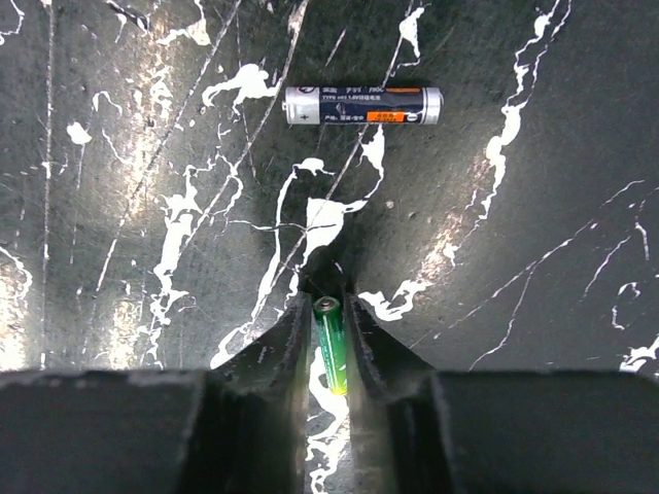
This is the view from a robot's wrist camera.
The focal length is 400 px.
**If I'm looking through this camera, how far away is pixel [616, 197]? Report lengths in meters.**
0.132 meters

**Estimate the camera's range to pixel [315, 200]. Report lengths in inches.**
5.2 inches

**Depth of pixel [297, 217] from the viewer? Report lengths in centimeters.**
13.6 centimeters

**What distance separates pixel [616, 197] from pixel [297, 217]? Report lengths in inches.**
4.2 inches

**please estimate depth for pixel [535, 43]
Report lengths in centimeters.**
11.0 centimeters

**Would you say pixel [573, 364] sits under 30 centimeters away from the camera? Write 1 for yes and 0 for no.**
1

